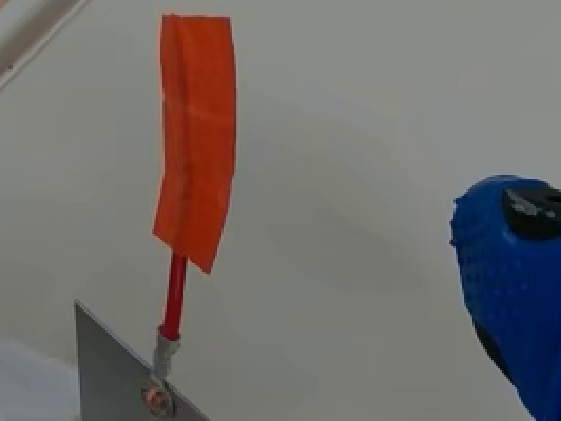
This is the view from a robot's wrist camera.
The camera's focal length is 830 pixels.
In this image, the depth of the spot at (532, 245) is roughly 9.9 cm.
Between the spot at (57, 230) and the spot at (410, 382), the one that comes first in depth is the spot at (410, 382).
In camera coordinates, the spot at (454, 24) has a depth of 29.3 cm.
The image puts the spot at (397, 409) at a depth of 25.0 cm.
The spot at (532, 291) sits 9.9 cm from the camera.
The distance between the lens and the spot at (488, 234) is 10.7 cm.
